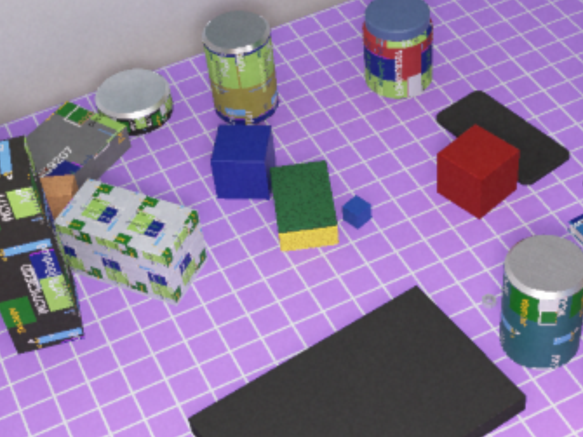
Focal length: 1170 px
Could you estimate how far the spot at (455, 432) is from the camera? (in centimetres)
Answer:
Roughly 100.0 centimetres.
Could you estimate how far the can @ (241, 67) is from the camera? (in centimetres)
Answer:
Roughly 126.1 centimetres.
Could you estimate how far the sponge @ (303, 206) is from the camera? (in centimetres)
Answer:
Roughly 118.5 centimetres.
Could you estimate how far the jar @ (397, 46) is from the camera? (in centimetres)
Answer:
Roughly 127.6 centimetres.
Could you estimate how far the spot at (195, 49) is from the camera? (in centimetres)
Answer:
Roughly 148.7 centimetres.
